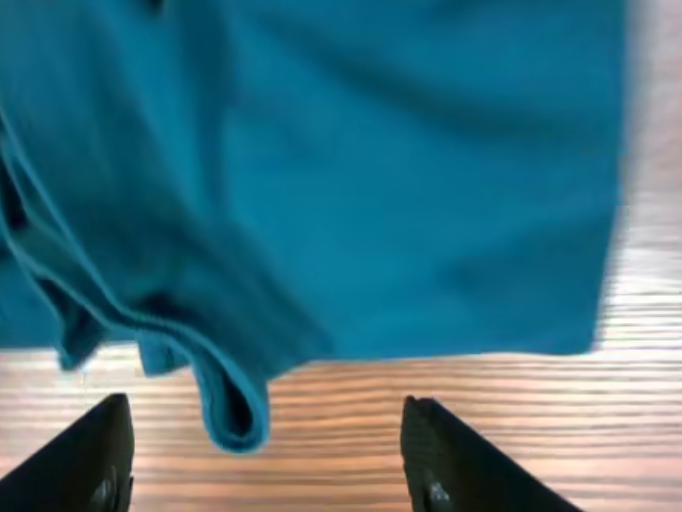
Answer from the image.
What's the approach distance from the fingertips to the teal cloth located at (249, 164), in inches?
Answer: 3.5
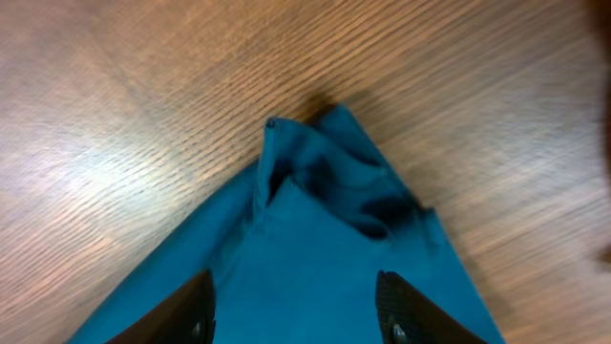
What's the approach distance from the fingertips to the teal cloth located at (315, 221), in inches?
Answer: 3.0
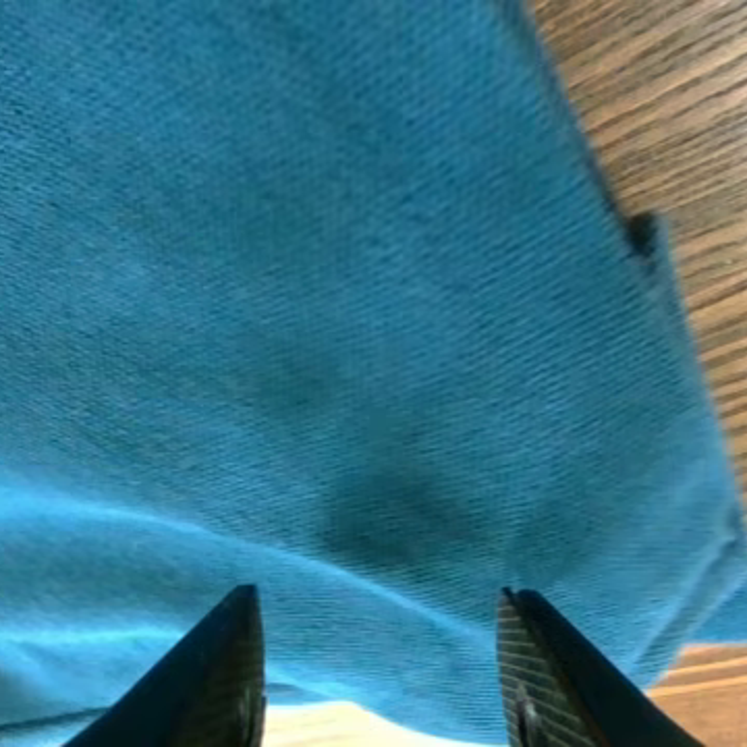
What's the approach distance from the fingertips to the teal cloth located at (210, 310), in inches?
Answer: 1.2
